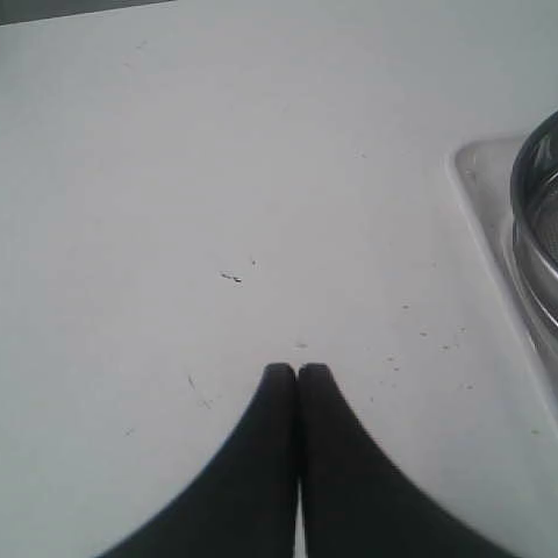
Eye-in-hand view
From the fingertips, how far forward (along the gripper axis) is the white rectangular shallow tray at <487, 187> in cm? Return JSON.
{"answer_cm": 23.9}

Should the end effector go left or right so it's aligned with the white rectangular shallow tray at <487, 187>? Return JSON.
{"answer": "right"}

